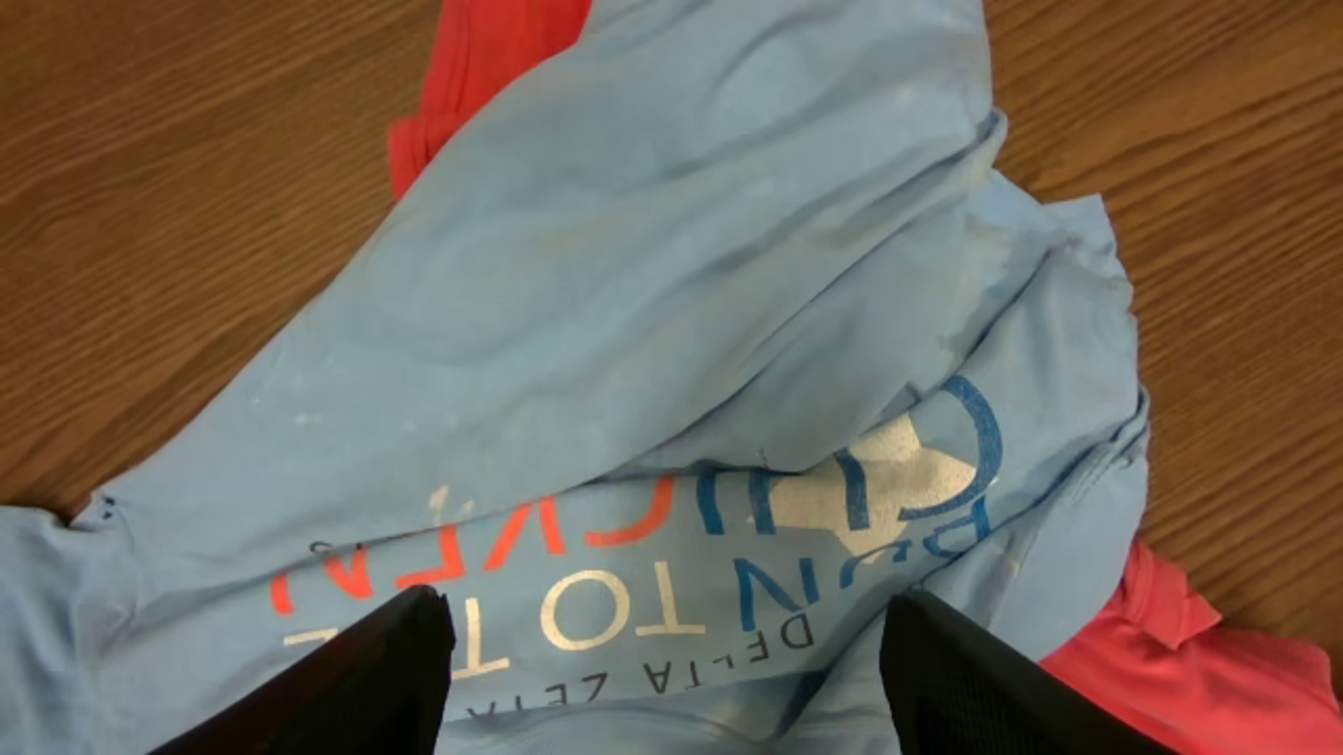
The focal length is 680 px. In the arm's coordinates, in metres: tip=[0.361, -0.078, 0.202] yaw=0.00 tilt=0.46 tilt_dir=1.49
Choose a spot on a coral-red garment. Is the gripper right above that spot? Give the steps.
Coral-red garment: pixel (1220, 691)
Spot straight below the gripper: (651, 473)
Error right in the picture ≈ 0.235 m
Error up in the picture ≈ -0.091 m
Picture right, in the arm's axes = (cos(yaw), sin(yaw)) = (cos(0.00), sin(0.00)) = (1.000, 0.000)
Picture up, in the arm's axes = (-sin(yaw), cos(yaw)) = (0.000, 1.000)
Move = error right × picture right + error up × picture up = 0.235 × (1.000, 0.000) + (-0.091) × (0.000, 1.000) = (0.235, -0.091) m
Target = tip + move = (0.361, -0.078) + (0.235, -0.091) = (0.596, -0.169) m
Distance to move = √(0.235² + (-0.091)²) = 0.252 m
Lined up (within 0.02 m)? 0.252 ≥ 0.02, so no
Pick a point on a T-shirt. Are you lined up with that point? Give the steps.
T-shirt: pixel (701, 389)
Spot straight below the gripper: (651, 473)
Error right in the picture ≈ 0.019 m
Error up in the picture ≈ 0.034 m
Picture right, in the arm's axes = (cos(yaw), sin(yaw)) = (cos(0.00), sin(0.00)) = (1.000, 0.000)
Picture up, in the arm's axes = (-sin(yaw), cos(yaw)) = (0.000, 1.000)
Move = error right × picture right + error up × picture up = 0.019 × (1.000, 0.000) + 0.034 × (0.000, 1.000) = (0.019, 0.034) m
Target = tip + move = (0.361, -0.078) + (0.019, 0.034) = (0.380, -0.044) m
Distance to move = √(0.019² + 0.034²) = 0.039 m
Lined up (within 0.02 m)? 0.039 ≥ 0.02, so no
